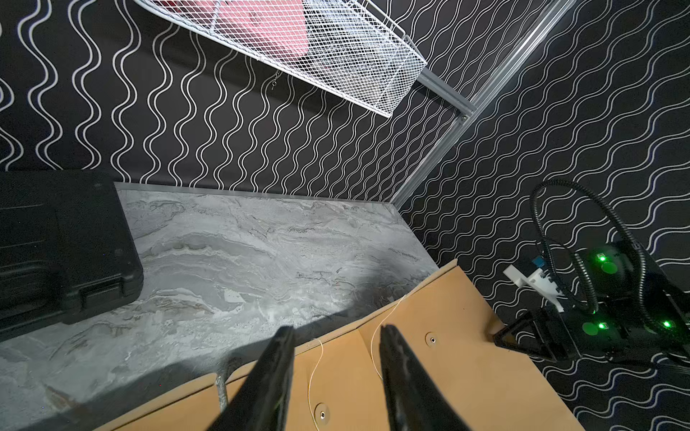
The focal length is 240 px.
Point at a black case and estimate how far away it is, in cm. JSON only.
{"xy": [70, 265], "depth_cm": 25.7}
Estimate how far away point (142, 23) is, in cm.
32.4
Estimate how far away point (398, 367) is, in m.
0.072
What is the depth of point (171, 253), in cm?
38.2
